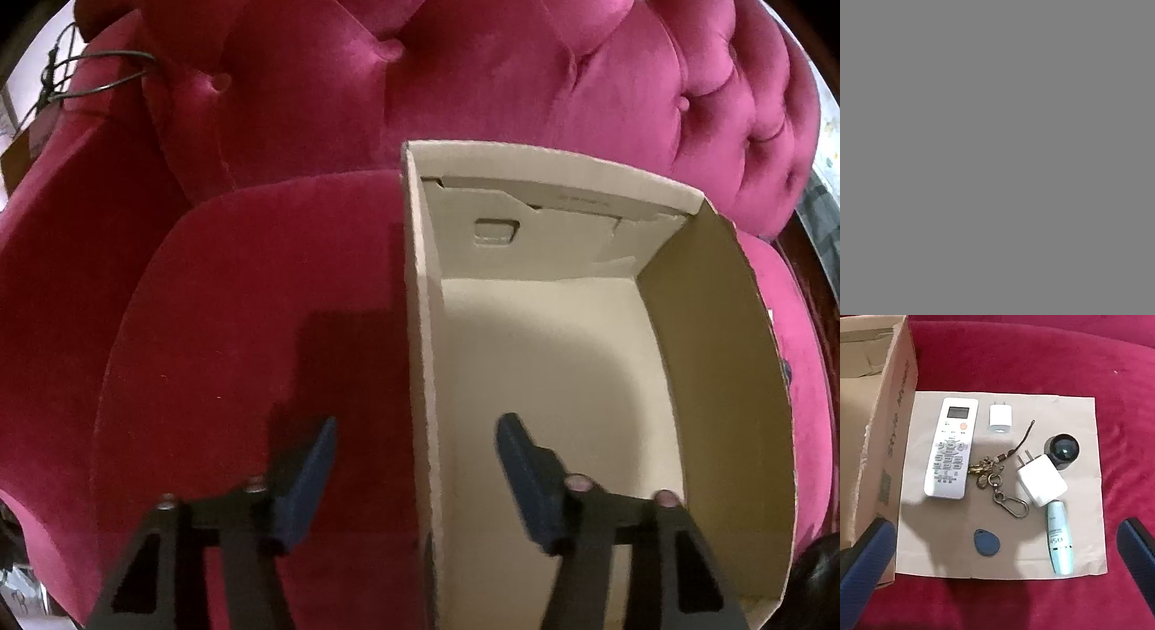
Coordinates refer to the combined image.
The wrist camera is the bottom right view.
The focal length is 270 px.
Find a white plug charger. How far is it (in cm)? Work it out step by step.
Pixel: (1042, 479)
Endpoints: (1028, 462), (1054, 500)
Size in the image = √((1054 - 1028)² + (500 - 462)²) = 46 px
Actual size ≈ 5.3 cm
Depth = focal length × actual size / size in the image = 270 × 5.3 / 46 = 31.1 cm
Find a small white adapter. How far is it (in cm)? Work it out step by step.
Pixel: (1001, 419)
Endpoints: (1000, 404), (1000, 432)
Size in the image = 432 - 404 = 28 px
Actual size ≈ 3.6 cm
Depth = focal length × actual size / size in the image = 270 × 3.6 / 28 = 34.7 cm
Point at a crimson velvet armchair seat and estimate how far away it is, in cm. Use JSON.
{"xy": [1144, 410], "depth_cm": 39.7}
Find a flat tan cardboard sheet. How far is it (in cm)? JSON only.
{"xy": [1082, 419], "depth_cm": 36.5}
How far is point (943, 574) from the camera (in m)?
0.267
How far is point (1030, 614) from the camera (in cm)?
25.9
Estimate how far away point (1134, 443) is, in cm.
36.9
